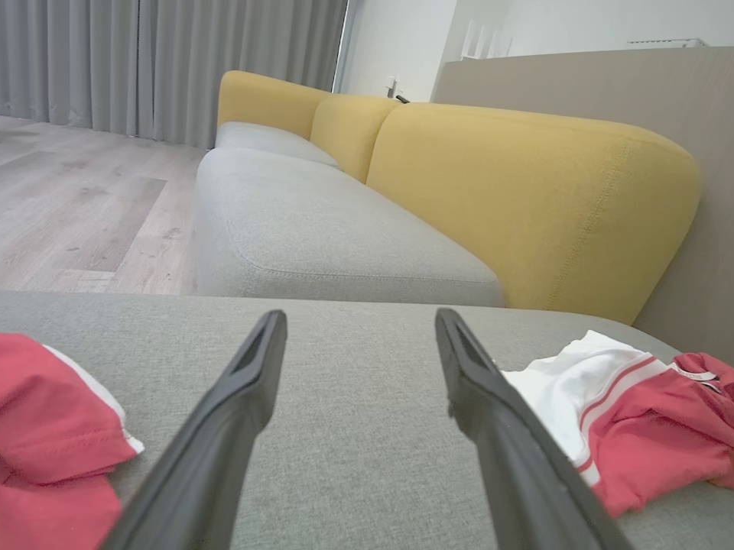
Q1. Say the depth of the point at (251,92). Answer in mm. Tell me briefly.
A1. About 2520 millimetres from the camera.

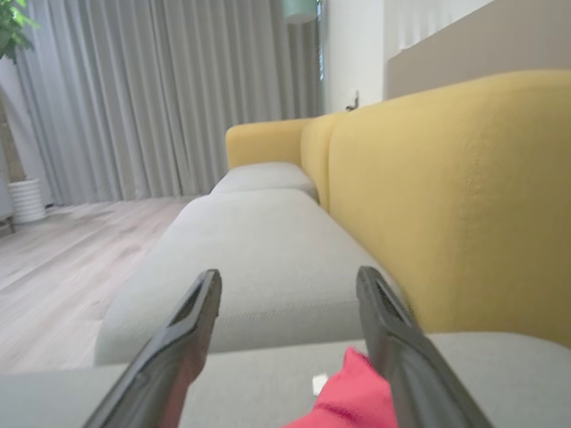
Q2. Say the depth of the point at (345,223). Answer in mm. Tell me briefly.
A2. About 1208 millimetres from the camera.

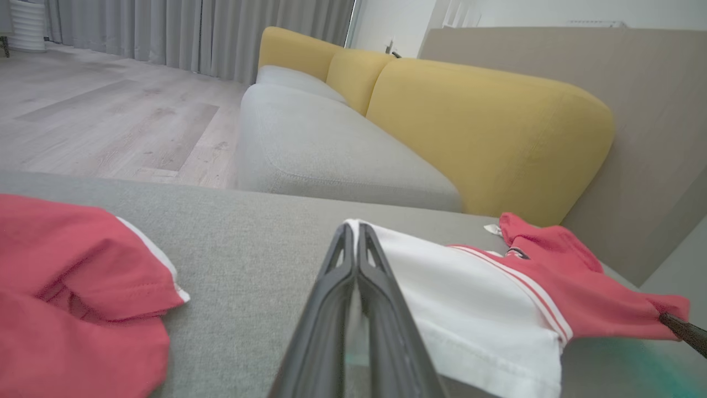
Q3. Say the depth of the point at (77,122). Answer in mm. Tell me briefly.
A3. About 1164 millimetres from the camera.

